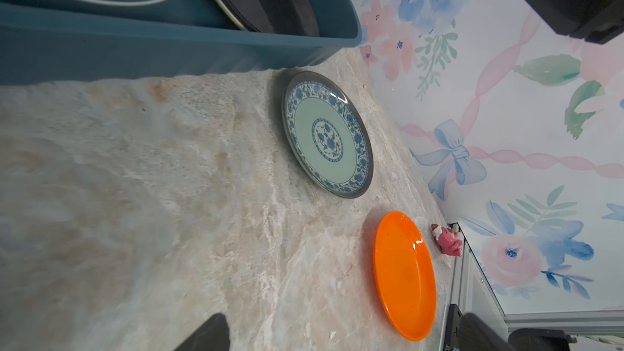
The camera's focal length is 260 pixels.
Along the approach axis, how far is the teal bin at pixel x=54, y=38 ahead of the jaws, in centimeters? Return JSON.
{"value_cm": 4.6}
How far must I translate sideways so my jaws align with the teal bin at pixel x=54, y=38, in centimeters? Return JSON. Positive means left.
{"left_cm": 11.0}
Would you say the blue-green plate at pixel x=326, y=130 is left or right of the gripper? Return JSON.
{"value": "left"}
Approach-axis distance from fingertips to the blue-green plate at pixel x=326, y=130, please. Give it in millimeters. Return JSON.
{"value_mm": 254}
